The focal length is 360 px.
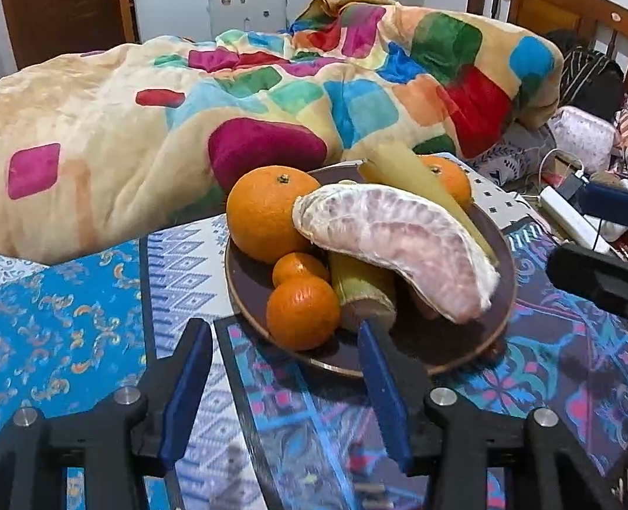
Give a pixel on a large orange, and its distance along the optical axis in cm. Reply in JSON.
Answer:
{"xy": [264, 215], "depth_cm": 20.7}

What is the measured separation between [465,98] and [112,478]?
68.4 centimetres

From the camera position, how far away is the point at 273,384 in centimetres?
18.6

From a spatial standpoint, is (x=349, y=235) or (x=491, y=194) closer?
(x=349, y=235)

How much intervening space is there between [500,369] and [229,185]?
35.0 centimetres

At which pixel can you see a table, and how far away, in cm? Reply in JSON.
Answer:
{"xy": [50, 326], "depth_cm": 20.1}

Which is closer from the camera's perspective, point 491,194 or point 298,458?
point 298,458

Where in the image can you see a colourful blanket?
(167, 121)

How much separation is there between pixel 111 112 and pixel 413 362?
0.537m

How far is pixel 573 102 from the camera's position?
30.10 inches

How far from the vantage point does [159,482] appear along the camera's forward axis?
0.142 metres

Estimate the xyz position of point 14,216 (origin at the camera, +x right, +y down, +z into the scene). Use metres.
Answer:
(-0.406, -0.047, 0.364)

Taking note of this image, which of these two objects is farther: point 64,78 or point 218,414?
point 64,78

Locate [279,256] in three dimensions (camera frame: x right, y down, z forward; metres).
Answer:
(-0.021, 0.001, 0.216)

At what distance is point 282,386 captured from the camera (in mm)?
186

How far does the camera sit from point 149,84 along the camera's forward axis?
573 mm

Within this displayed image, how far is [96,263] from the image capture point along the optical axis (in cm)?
24.1

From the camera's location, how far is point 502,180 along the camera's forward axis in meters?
0.633

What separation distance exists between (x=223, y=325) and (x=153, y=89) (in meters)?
0.508

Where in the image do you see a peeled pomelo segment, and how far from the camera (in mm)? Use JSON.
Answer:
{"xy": [396, 251], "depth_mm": 172}

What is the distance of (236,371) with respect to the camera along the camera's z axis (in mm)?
190
